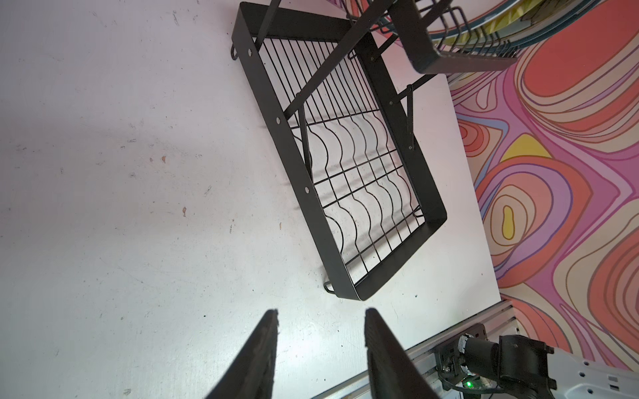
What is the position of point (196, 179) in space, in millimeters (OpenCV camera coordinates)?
(-157, -20, 282)

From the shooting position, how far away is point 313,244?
348mm

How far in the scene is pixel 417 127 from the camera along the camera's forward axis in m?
0.60

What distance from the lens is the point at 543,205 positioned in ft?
2.01

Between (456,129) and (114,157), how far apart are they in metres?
0.84

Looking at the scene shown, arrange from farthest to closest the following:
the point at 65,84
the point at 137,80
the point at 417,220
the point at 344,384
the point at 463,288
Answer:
the point at 463,288 → the point at 417,220 → the point at 344,384 → the point at 137,80 → the point at 65,84

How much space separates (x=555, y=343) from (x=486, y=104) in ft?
2.19

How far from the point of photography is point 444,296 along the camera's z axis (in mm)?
497

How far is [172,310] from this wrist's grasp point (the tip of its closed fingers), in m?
0.23

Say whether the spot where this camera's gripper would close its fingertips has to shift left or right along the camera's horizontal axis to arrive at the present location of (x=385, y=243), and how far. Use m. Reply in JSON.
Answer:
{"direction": "right", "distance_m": 0.122}

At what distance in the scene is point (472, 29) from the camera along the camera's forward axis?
0.593 ft

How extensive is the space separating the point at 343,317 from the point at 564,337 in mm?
643

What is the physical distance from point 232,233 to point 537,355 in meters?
0.51

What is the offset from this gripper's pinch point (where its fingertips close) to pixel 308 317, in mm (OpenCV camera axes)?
(-19, 111, 224)

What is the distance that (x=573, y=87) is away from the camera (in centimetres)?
57.6

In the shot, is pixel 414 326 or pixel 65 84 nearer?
pixel 65 84

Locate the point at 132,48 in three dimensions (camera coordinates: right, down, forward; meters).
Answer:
(-0.233, -0.170, 0.275)

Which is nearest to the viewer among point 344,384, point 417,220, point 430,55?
point 430,55

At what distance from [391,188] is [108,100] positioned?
1.471 feet

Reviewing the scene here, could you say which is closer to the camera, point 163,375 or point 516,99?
point 163,375

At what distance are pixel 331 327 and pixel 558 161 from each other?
0.72 meters

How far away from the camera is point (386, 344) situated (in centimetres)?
7.2

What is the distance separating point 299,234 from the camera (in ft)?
1.12

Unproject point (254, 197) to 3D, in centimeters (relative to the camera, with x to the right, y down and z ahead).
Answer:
(-9.6, 0.2, 31.6)

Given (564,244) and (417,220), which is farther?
(564,244)

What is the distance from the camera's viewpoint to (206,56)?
1.067 feet

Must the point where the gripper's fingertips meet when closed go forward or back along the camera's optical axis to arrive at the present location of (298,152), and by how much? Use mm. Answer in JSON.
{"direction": "forward", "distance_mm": 194}
